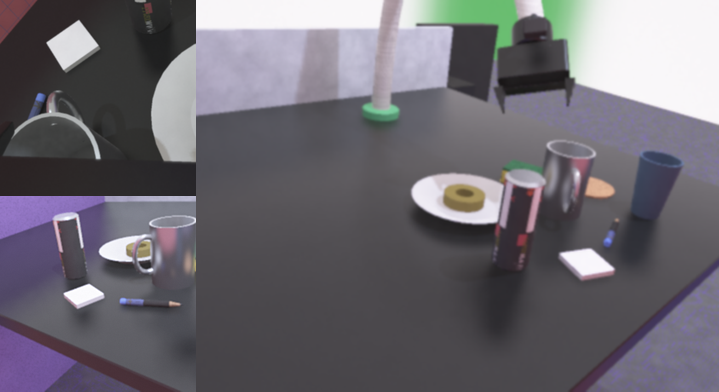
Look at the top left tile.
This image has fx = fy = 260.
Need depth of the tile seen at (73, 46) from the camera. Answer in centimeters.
34.3 centimeters

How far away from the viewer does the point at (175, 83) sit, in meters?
0.275 meters

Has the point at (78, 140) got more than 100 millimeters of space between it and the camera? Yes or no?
yes

